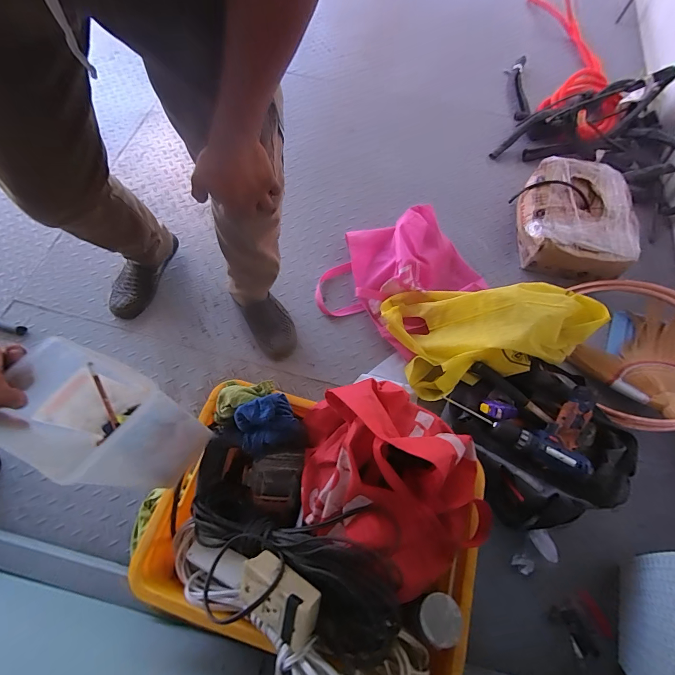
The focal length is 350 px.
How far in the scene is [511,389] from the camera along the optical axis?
77.1cm

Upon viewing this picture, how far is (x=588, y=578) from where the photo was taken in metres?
0.700

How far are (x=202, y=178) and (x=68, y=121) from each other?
207mm

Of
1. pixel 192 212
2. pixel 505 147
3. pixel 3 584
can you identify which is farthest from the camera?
pixel 505 147

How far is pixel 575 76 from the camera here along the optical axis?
123.7 centimetres

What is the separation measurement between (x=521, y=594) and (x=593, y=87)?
5.006 ft

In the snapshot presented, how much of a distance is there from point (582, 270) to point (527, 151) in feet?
1.595

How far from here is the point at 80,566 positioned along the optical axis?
67.3cm

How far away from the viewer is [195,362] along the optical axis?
0.891m

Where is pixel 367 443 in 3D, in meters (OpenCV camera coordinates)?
(0.048, 0.171, 0.554)

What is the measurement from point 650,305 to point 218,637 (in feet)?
3.964

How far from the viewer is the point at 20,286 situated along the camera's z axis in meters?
0.927

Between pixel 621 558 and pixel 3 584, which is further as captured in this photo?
pixel 621 558

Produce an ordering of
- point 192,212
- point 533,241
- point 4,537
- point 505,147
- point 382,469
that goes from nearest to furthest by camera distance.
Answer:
point 382,469, point 4,537, point 533,241, point 192,212, point 505,147

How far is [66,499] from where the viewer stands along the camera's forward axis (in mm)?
752

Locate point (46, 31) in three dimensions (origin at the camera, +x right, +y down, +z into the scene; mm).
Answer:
(-353, -371, 419)

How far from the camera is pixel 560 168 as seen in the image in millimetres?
1008

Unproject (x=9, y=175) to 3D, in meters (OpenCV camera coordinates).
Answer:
(-0.456, -0.225, 0.481)

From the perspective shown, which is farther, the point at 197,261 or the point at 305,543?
the point at 197,261

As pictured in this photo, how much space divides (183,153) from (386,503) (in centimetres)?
120.2

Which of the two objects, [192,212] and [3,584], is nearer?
[3,584]

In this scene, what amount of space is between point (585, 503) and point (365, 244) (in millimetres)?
807

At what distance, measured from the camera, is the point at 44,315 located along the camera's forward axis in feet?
2.971
